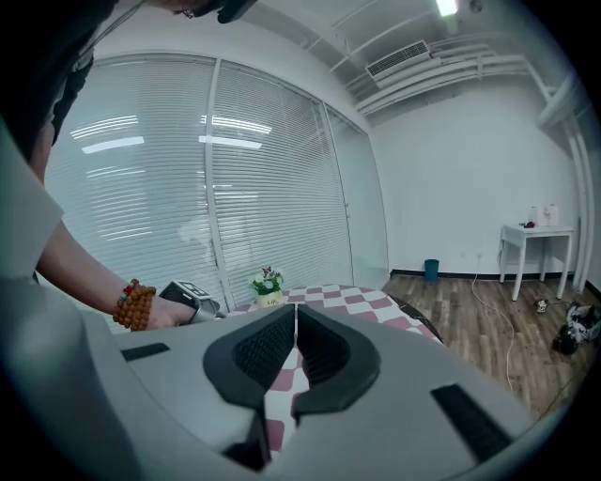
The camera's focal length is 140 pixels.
Q1. Estimate how far from the lens the spot at (385, 149) is.
A1. 185.6 cm

Q2. between the spot at (267, 181) and the spot at (396, 298) which is further from camera
A2. the spot at (267, 181)

Q3. Find the distance between the spot at (207, 224) and the camera.
A3. 60.5 cm

Q4. From where this photo was taken, how far away is the spot at (322, 181)?
A4. 109.9 cm

Q5. How far from the camera would you say the spot at (374, 298) is?
A5. 52.7 cm

Q6. how far away is the spot at (176, 224) from the spot at (374, 298)
A6. 92.3 cm

Q7. Under 100 cm from the camera, the spot at (176, 224)? Reply YES or NO.
A7. YES

